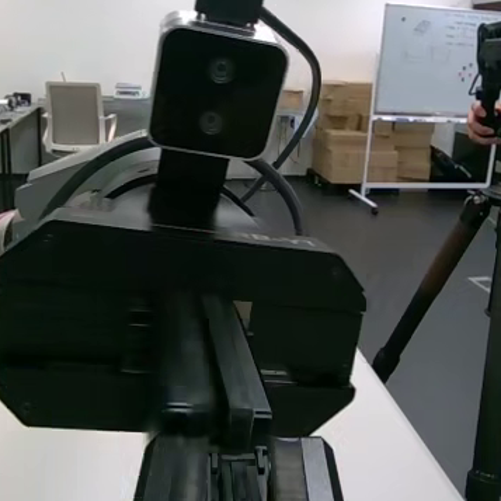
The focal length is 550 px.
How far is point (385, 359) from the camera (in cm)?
126.6
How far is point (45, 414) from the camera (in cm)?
16.3
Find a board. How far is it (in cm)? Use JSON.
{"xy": [421, 61], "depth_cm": 481.6}
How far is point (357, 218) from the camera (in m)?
4.63
